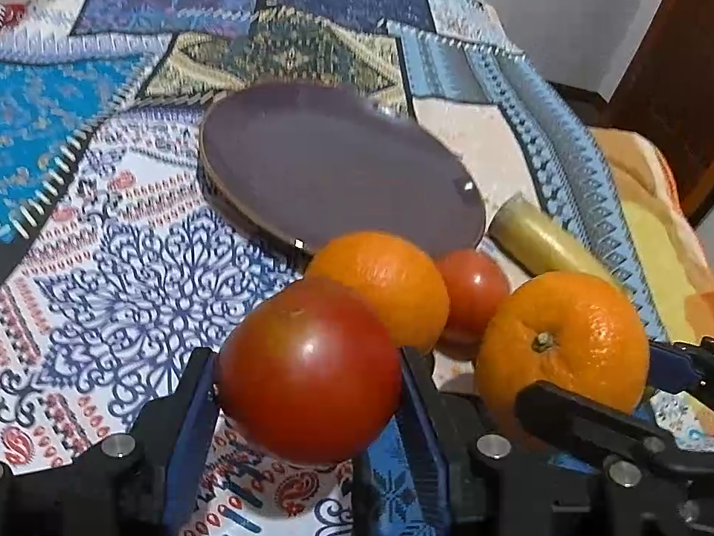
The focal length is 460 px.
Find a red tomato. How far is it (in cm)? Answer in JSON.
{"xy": [309, 378], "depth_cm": 9.6}
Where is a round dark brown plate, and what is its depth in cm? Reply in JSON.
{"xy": [317, 166], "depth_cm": 29.7}
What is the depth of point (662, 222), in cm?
33.0
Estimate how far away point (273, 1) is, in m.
0.45
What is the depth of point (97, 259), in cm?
21.6
